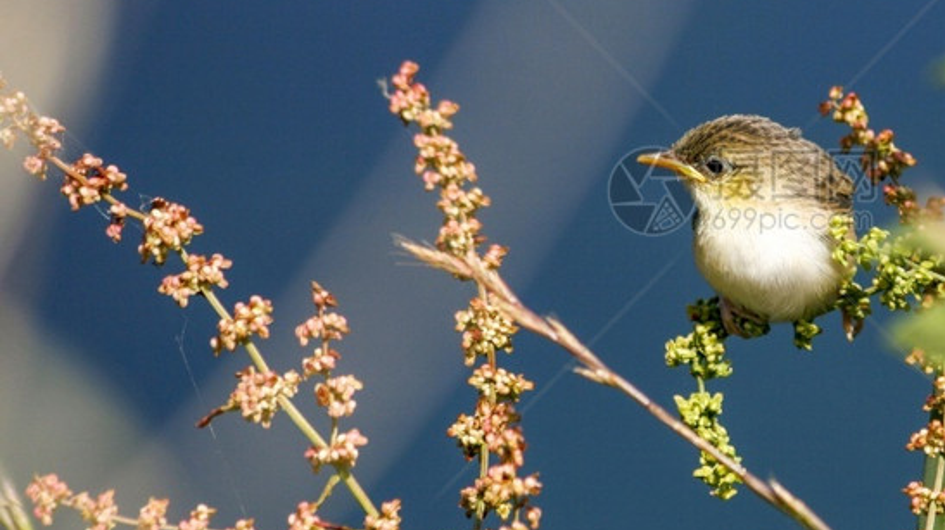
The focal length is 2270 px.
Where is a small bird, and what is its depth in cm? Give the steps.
Location: (761, 218)
Edges: (726, 118), (797, 318)
Size in pixels = sqrt((797 - 726)^2 + (318 - 118)^2) = 212 px
Actual size ≈ 5.8 cm
Distance = focal length * actual size / size in pixels = 2270 * 5.8 / 212 = 62.1 cm
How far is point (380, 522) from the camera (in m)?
0.350
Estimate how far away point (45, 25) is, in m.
0.374
